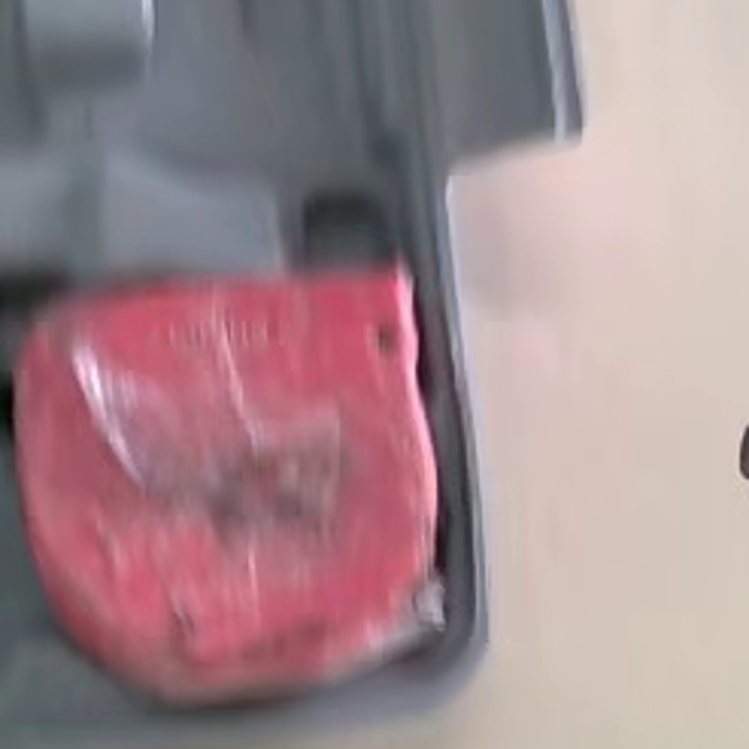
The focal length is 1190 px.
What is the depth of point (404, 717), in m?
0.167
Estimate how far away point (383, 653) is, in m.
0.167
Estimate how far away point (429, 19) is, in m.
0.182
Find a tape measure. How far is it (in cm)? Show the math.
Pixel: (228, 468)
Opposite edges: (200, 277), (255, 695)
Size in pixels = sqrt((255 - 200)**2 + (695 - 277)**2) = 422 px
Actual size ~ 5.8 cm
Distance from the camera = focal length * actual size / size in pixels = 1190 * 5.8 / 422 = 16.4 cm
